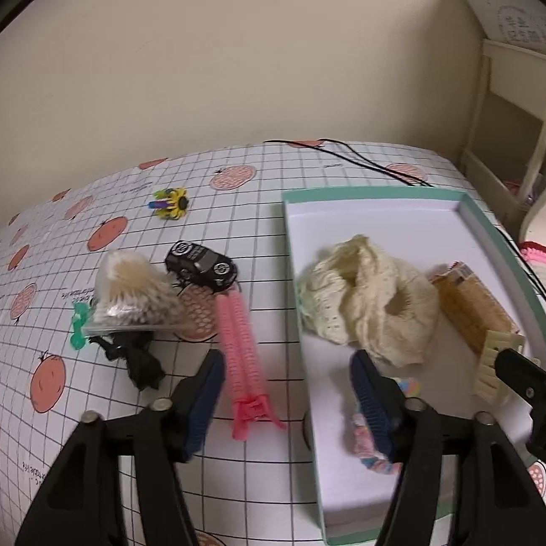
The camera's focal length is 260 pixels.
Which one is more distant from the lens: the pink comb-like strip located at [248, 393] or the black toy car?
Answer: the black toy car
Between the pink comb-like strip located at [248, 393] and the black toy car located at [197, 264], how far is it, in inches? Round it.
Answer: 5 inches
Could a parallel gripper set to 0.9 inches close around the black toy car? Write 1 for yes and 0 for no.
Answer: 0
